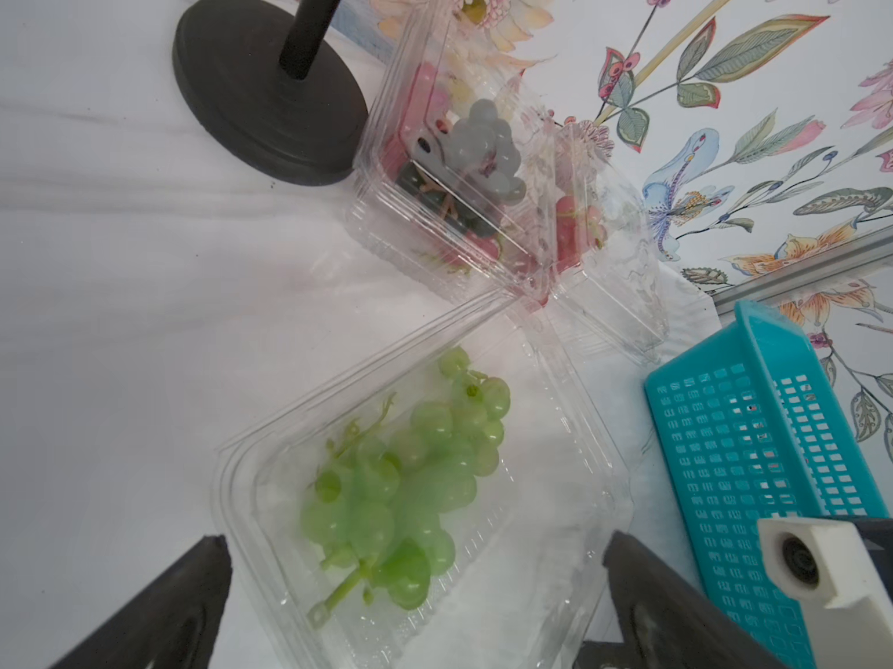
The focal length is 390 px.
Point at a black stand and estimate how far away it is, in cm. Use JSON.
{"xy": [268, 88], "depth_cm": 21.1}
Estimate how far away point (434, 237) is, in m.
0.21
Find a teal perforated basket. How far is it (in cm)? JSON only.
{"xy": [759, 445], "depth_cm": 30.2}
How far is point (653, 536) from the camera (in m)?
0.33
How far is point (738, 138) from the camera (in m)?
0.40
